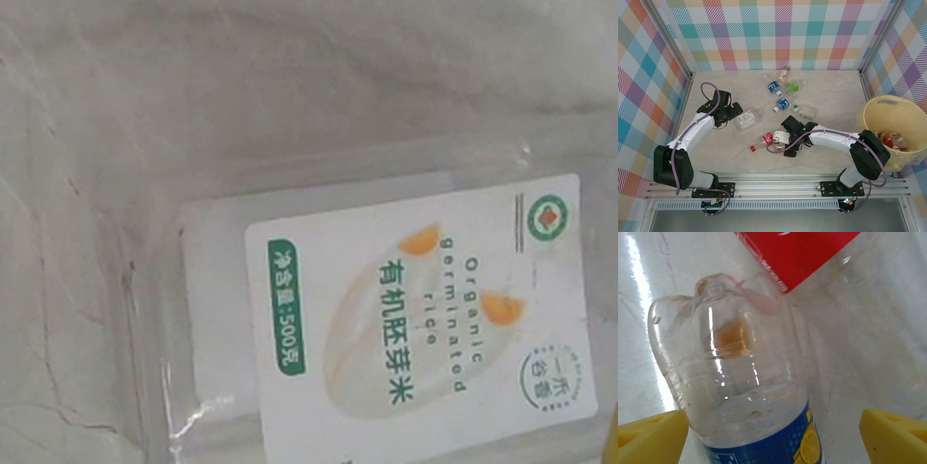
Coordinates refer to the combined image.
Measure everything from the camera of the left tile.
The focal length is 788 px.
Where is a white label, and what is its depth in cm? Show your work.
Location: (417, 338)
Edge pixels: (403, 201), (440, 454)
Size in pixels = sqrt((440 - 403)**2 + (454 - 201)**2) = 256 px
Physical size ~ 5.9 cm
Distance = focal length * physical size / size in pixels = 788 * 5.9 / 256 = 18.2 cm
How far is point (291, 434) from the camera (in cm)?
16.7
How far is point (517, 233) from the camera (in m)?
0.184
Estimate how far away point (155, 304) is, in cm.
17.0
